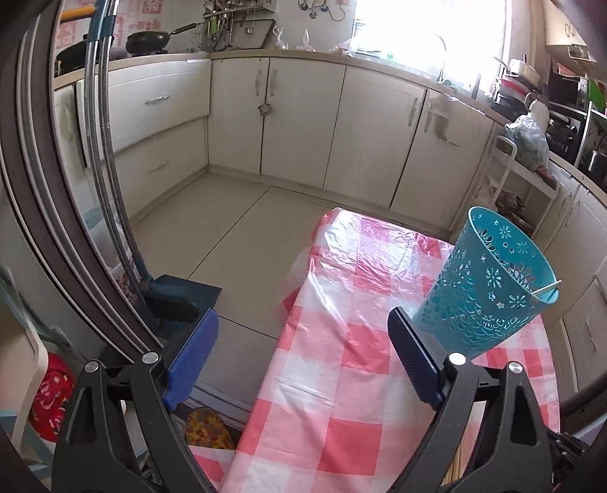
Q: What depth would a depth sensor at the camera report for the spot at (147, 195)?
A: about 37.3 inches
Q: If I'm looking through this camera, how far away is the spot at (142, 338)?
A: about 12.0 inches
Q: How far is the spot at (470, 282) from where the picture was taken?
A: about 6.3 inches
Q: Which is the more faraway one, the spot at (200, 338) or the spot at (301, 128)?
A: the spot at (301, 128)
